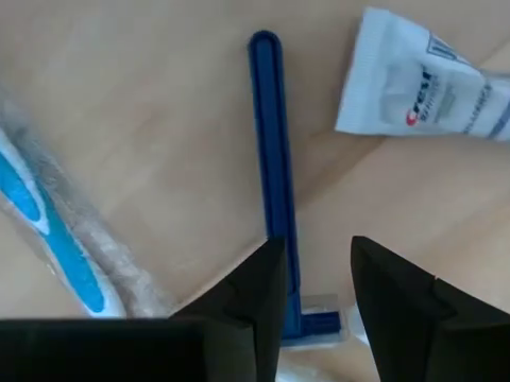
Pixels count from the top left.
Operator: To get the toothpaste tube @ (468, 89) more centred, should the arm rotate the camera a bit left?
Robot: No.
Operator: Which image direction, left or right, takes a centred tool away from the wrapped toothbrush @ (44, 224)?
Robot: Right.
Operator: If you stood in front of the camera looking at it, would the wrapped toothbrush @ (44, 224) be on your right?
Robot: Yes.
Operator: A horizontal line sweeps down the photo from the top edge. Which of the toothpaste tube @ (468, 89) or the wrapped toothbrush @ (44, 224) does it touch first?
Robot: The toothpaste tube.
